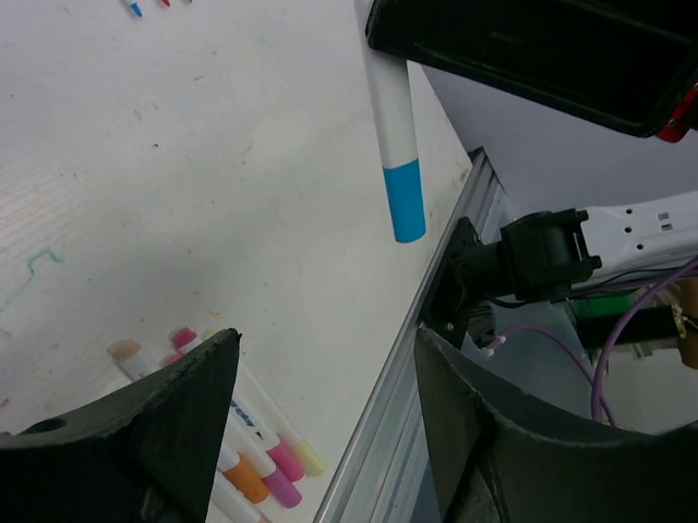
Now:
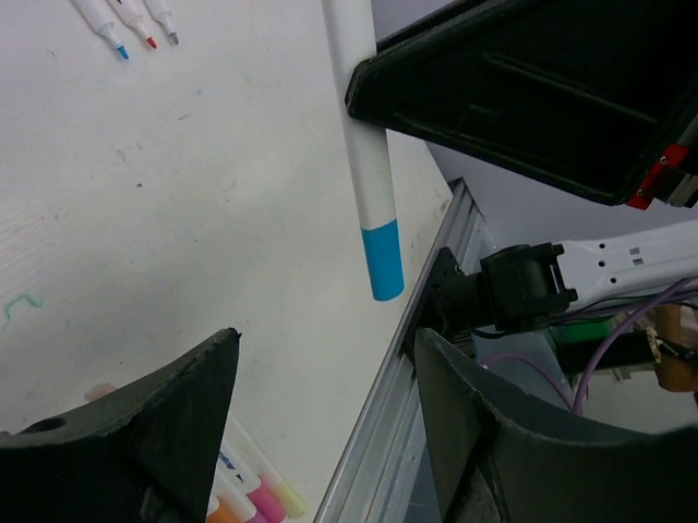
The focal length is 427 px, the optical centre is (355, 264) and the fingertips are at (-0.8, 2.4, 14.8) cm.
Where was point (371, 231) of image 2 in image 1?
[392, 170]
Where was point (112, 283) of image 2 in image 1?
[131, 242]
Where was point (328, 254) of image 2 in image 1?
[346, 218]
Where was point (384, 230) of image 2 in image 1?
[406, 169]
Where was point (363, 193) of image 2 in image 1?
[384, 129]
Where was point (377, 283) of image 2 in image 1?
[399, 224]
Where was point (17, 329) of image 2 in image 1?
[41, 284]
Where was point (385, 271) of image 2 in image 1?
[407, 212]
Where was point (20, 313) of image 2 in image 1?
[43, 268]
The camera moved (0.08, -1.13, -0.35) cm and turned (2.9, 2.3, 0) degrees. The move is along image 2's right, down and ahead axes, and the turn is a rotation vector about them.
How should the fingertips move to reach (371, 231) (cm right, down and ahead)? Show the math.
In image 1: (392, 170)
Lens distortion: small
Without the rotation = (392, 170) rotated by (-2.9, -2.3, 0) degrees = (375, 193)
Parallax in y = 193 - 231 = -38 px
Pixels from centre = 193 - 264 = -71 px
Depth = (focal length * move down - pixels from centre * move ahead) / parallax = (427 * (-1.13) - (-71) * (-0.35)) / (-38) = (-482.51 - 24.85) / (-38) = -507.36 / (-38) = 13.4 cm
Right of the camera = (x - centre x) * depth / focal length = (371 - 355) * 13.4 / 427 = 0.5 cm
Down from the camera = (y - centre y) * depth / focal length = (231 - 264) * 13.4 / 427 = -1.0 cm
Offset = (right, down, depth) - fingertips = (0.5, -1.0, 13.4) - (-0.8, 2.4, 14.8) = (1.3, -3.4, -1.4) cm
Would the fingertips close on that exact spot? no
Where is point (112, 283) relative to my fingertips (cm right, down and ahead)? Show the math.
In image 1: (131, 242)
Lens distortion: small
Without the rotation = (131, 242) rotated by (-2.9, -2.3, 0) degrees = (109, 263)
Parallax in y = 263 - 283 = -20 px
Pixels from centre = 263 - 264 = -1 px
Depth = (focal length * move down - pixels from centre * move ahead) / parallax = (427 * (-1.13) - (-1) * (-0.35)) / (-20) = (-482.51 - 0.35) / (-20) = -482.86 / (-20) = 24.1 cm
Right of the camera ~ -13.9 cm
Down from the camera ~ 1.1 cm
Offset = (right, down, depth) - fingertips = (-13.9, 1.1, 24.1) - (-0.8, 2.4, 14.8) = (-13.1, -1.3, 9.3) cm
Would the fingertips close on that exact spot? no
